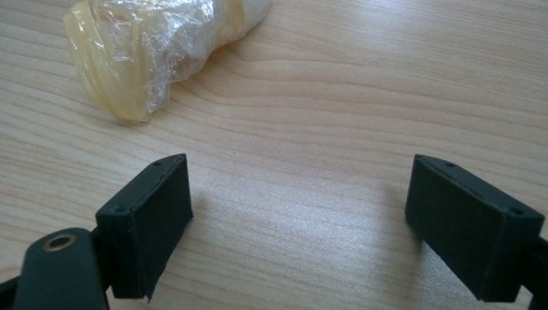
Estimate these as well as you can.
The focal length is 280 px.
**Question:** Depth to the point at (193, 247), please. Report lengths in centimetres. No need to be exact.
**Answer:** About 10 centimetres.

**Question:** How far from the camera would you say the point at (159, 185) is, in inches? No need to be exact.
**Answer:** Its depth is about 3 inches.

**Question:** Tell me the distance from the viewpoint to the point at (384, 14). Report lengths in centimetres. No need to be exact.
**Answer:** Looks like 16 centimetres.

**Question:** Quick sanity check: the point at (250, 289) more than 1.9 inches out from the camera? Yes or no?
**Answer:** Yes.

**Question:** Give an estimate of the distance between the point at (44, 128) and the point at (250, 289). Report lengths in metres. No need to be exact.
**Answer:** Straight line: 0.11 metres.

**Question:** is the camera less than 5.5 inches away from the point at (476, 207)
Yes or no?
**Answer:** Yes.

